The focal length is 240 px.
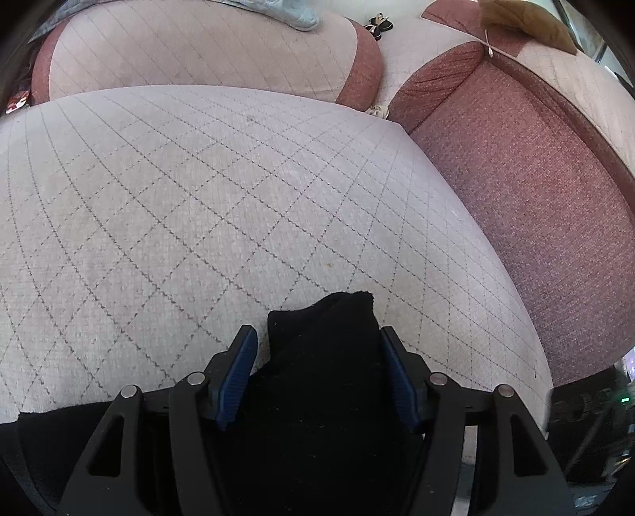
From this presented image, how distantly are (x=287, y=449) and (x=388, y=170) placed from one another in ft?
1.096

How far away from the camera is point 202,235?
0.153 m

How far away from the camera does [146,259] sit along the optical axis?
0.127 metres

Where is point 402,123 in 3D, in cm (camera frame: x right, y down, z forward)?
(22.3, -36.7, 52.6)

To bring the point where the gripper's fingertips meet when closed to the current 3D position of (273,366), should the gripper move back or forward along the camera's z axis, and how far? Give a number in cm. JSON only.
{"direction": "back", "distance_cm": 2.3}

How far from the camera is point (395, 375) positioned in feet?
0.273

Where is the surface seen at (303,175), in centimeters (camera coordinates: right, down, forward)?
(-1.3, -8.8, 22.8)

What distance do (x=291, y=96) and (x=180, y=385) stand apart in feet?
1.479

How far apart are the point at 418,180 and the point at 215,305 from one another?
1.136 ft

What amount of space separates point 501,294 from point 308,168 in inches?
12.72

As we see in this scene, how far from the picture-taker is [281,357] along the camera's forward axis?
0.110 meters

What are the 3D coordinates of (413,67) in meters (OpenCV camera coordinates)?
(0.228, -0.464, 0.397)

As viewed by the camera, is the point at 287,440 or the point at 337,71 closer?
the point at 287,440

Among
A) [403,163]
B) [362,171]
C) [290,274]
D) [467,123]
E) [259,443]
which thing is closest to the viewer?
[259,443]

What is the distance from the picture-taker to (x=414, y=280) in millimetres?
212

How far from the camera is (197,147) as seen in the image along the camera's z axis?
195mm

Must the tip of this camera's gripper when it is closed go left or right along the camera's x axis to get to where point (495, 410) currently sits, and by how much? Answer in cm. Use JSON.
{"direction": "right", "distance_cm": 5.4}

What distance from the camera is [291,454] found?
0.073 metres

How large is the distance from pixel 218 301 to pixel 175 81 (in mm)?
425

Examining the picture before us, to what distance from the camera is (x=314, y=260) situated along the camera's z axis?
0.587ft

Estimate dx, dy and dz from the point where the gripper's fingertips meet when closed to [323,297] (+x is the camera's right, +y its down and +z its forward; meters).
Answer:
(0.005, -0.013, 0.035)

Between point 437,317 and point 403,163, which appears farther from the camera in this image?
point 403,163

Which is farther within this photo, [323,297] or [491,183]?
[491,183]

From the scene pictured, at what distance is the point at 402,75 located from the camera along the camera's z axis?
16.52 inches

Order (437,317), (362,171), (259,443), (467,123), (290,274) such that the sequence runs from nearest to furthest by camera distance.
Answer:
(259,443) → (290,274) → (437,317) → (362,171) → (467,123)

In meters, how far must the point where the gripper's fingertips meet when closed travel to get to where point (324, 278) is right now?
0.051

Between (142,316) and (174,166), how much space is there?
13.2 centimetres
